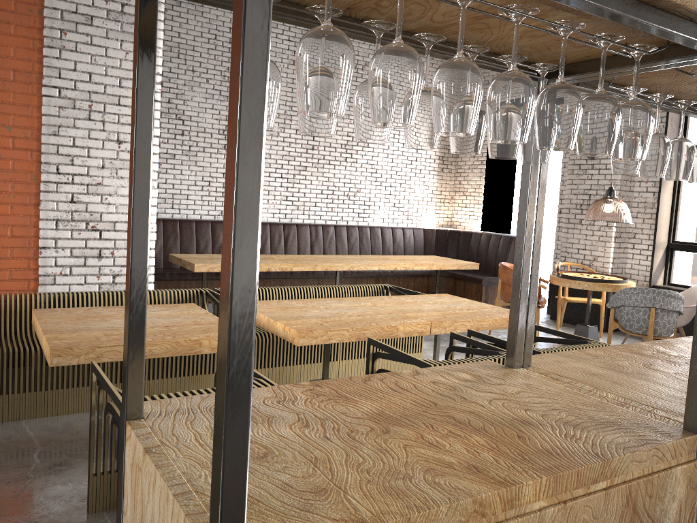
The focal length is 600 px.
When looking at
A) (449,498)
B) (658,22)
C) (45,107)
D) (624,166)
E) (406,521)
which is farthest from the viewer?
(45,107)

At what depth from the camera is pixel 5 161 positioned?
428 cm

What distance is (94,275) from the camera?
4644mm

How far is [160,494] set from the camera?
3.44 ft

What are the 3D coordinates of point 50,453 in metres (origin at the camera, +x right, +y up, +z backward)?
(-1.69, -1.16, -3.42)

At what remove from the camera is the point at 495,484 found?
1.10 m

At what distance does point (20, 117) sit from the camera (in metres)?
4.30

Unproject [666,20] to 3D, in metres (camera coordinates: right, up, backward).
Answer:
(0.66, 0.48, -1.26)

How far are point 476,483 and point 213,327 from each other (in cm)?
259

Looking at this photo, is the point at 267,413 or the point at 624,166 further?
the point at 624,166

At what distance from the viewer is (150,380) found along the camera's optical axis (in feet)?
14.1

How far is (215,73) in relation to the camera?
8573 mm

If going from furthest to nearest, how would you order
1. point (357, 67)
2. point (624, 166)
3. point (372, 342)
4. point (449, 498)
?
point (357, 67) → point (372, 342) → point (624, 166) → point (449, 498)

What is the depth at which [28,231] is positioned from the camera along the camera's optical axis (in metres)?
4.40

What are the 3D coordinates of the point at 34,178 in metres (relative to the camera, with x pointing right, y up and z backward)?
(-2.28, 0.52, -4.38)

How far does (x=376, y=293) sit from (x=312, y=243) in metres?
3.34

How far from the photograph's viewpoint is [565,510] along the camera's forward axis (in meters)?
1.18

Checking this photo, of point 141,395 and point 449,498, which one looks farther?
point 141,395

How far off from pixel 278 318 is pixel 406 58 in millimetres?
2976

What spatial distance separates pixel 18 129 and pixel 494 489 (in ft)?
14.2

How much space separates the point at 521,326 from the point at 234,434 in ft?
4.32

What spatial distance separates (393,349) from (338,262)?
4.15 meters

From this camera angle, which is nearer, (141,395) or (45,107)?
(141,395)
